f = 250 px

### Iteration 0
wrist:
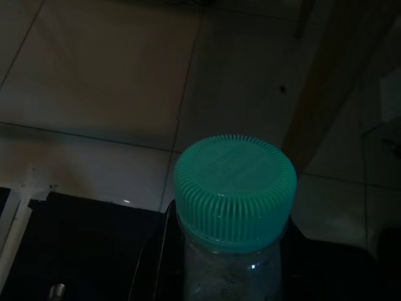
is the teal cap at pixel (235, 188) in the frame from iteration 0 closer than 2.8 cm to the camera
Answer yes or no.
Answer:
No.
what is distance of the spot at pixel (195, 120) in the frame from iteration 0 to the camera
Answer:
60.1 cm.

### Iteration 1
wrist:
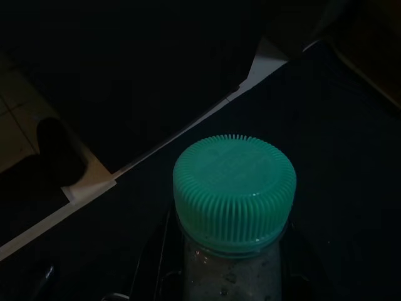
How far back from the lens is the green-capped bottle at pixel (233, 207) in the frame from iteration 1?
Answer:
6.0 cm.
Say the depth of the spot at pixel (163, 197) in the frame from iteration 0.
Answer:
54.2 cm.
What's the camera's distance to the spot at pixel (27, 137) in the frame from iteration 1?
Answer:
60.2 cm.
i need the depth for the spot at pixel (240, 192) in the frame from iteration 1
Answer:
6.2 cm.
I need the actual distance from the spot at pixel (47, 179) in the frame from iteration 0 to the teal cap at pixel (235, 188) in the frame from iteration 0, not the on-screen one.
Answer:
59.1 cm.
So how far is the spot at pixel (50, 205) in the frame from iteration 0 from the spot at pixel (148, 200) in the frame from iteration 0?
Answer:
20.3 cm.
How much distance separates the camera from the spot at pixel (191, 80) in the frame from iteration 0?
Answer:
63.9 cm.
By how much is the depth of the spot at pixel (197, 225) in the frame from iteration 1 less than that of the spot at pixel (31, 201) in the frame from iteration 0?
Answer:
46.5 cm.
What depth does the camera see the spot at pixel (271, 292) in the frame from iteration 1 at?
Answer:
6.8 cm.
